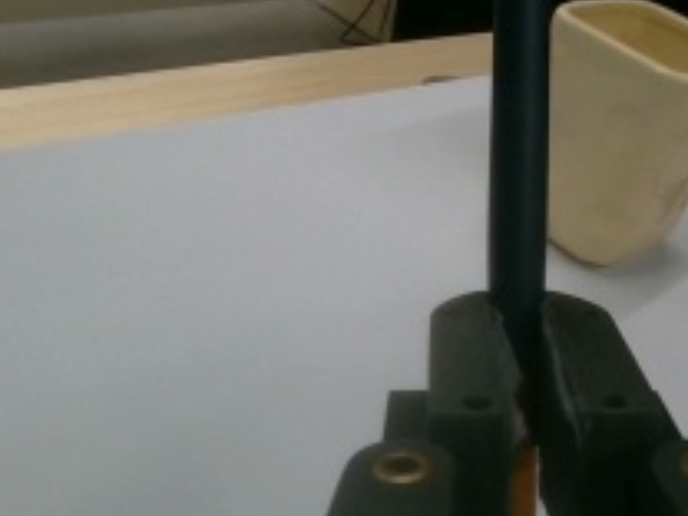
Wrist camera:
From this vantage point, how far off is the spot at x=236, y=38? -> 2.006 m
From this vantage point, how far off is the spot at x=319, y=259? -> 0.338 m
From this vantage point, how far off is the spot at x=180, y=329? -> 0.292 m
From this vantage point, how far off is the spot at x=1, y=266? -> 0.307 m
